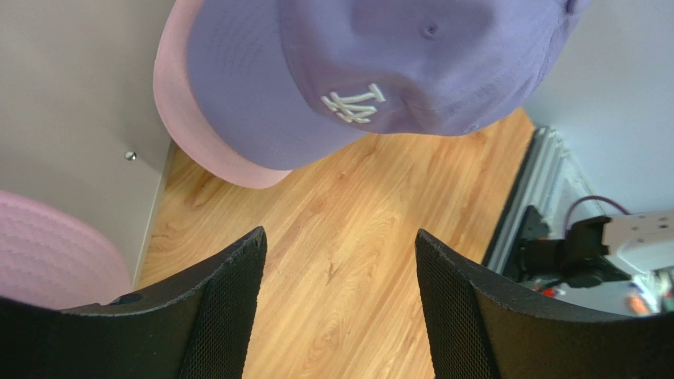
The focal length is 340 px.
**Question:** To get my fingers lined up with the pink hat at (x=64, y=271), which way and how far do I move sideways, in m? Reply in plain English.
**Answer:** I'd say 0.126 meters left.

